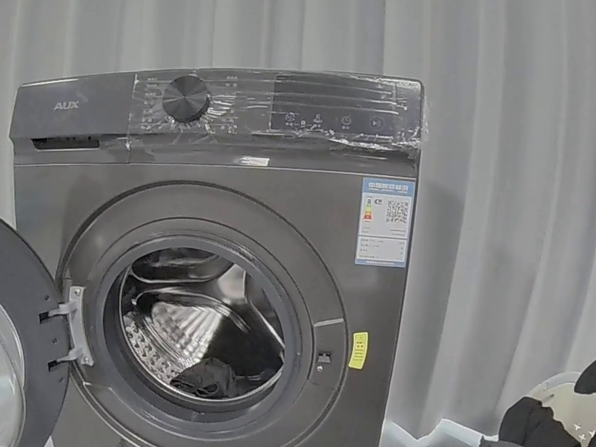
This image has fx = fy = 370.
The white label @ <389, 202>, when compared with the machine @ <193, 297> in the photo, sits on the right.
Vertical direction of the white label @ <389, 202> from the machine @ <193, 297> in the frame: up
toward the white label @ <389, 202>, the camera-relative depth direction for the machine @ <193, 297>: closer
